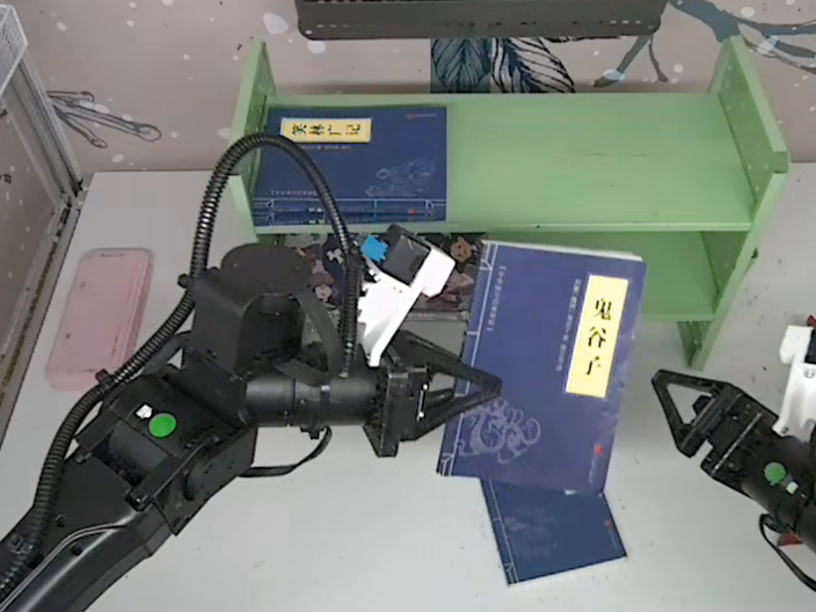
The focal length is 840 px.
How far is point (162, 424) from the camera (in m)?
0.494
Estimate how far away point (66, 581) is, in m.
0.442
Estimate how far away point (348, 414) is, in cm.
56.9
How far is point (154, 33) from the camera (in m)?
1.085
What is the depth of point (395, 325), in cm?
57.0
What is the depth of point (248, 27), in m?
1.084
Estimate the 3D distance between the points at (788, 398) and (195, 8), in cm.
82.0
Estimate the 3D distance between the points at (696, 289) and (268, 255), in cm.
57.4
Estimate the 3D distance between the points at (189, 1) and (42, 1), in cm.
18.3
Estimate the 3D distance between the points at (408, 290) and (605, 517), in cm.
45.6
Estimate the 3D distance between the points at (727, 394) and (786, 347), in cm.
7.0
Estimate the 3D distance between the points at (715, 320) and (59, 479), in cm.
69.4
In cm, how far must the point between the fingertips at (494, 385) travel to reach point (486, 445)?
4.7
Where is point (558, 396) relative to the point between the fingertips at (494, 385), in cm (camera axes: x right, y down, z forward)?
4.8, 0.9, 0.4
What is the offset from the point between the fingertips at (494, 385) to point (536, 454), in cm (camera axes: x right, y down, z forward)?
3.3, 5.4, 1.0
